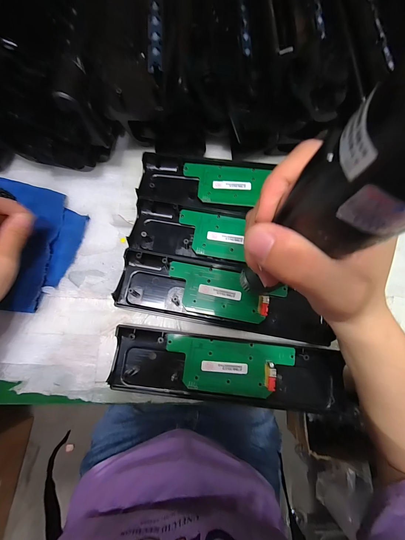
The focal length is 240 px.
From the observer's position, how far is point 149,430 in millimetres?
393

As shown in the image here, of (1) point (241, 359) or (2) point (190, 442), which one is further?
(2) point (190, 442)

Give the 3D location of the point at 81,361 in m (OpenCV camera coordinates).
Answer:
(-0.133, 0.100, 0.268)

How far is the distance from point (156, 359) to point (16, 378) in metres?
0.155

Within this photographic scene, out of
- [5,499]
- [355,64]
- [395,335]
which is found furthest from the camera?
[5,499]

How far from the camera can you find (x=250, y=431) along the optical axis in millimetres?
396

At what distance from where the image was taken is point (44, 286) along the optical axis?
28.1 cm

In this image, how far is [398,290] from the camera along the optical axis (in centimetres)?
29.0

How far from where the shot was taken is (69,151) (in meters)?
0.295

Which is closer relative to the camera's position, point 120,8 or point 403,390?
point 403,390

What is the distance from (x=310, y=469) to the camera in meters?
0.919

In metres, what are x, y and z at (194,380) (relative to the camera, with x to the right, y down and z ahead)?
(-0.008, 0.117, 0.257)

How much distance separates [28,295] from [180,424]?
310 millimetres

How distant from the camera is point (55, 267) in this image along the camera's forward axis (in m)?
0.289

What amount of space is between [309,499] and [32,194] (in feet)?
4.110

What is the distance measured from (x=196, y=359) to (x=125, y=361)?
78mm

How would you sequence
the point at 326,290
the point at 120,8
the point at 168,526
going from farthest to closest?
the point at 120,8
the point at 168,526
the point at 326,290

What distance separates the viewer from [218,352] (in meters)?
0.264

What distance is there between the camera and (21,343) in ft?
0.891

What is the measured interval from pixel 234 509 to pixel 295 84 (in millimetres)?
513

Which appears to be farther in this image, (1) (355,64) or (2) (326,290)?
(1) (355,64)

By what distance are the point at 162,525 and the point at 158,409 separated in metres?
0.175

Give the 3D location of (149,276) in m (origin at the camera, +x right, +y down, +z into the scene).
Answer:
(-0.063, 0.008, 0.293)
